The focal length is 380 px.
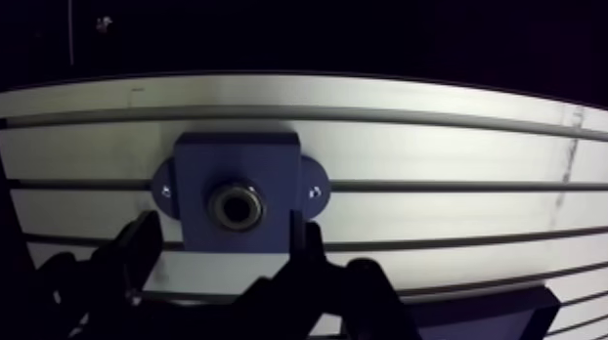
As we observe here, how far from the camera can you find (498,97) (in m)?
0.24

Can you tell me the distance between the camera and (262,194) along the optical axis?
224 mm

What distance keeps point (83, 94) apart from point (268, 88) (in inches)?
4.92

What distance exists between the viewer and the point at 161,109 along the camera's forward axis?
23.2 centimetres

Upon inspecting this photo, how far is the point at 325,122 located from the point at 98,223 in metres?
0.18

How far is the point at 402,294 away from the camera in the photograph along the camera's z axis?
0.993 feet

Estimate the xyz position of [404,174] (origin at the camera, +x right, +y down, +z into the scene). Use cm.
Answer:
(7.0, 0.3, 25.7)

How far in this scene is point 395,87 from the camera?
23.4 centimetres

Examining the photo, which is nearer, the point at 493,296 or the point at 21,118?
the point at 21,118

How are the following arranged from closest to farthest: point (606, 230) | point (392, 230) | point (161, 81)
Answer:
point (161, 81) → point (392, 230) → point (606, 230)

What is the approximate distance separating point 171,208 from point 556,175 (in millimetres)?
310

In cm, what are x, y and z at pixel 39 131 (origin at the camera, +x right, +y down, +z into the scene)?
(-19.0, -3.0, 22.0)

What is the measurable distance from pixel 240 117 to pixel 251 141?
0.02 m

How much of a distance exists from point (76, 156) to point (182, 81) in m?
0.10

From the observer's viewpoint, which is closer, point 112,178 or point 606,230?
point 112,178

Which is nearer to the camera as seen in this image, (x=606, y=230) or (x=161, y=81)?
(x=161, y=81)

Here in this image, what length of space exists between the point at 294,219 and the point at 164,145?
0.12 metres

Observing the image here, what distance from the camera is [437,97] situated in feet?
0.78

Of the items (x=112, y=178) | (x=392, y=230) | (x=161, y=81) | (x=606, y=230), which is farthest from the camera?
(x=606, y=230)

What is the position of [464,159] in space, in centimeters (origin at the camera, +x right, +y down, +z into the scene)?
(11.8, -0.8, 25.7)

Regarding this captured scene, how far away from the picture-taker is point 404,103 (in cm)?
23.8

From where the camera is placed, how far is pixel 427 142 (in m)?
0.25

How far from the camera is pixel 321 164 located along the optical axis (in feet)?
0.82
